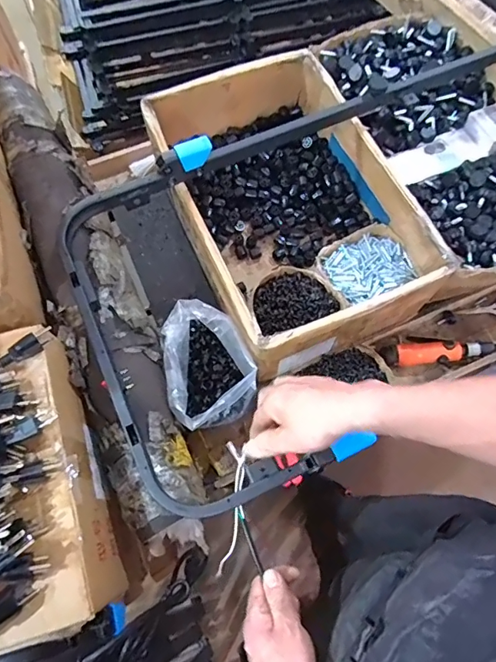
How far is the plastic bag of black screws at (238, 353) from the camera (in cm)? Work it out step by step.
Edges: (195, 298), (195, 430)
True size ≈ 20.2 cm
Apparent size = 430 − 298 = 132 px
Focal length ≈ 460 px
Distance from the camera = focal length × true size ÷ apparent size = 460 × 20.2 ÷ 132 = 70.4 cm
